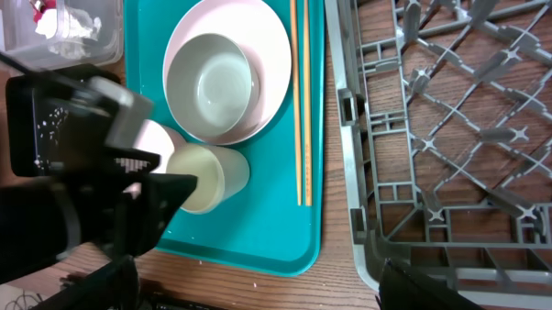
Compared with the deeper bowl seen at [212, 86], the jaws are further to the right in the image.
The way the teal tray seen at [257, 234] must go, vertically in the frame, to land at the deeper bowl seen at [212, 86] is up.
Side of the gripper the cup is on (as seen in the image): left
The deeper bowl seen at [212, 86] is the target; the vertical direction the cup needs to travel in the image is up.
